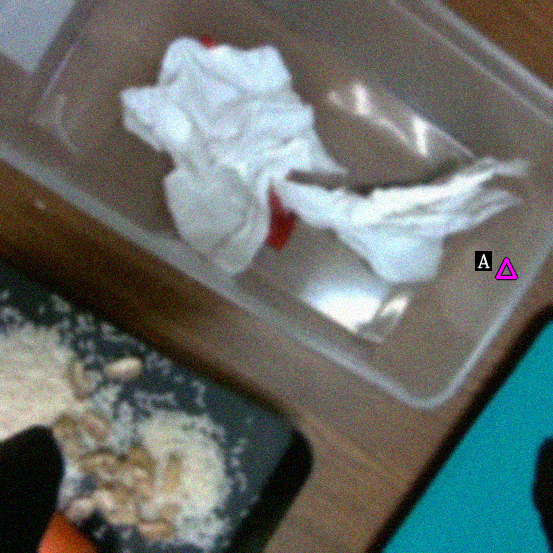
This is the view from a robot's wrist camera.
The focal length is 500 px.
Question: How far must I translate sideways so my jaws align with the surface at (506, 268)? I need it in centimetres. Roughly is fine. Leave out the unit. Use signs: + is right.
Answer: +12

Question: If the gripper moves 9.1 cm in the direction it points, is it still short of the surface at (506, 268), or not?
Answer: Yes.

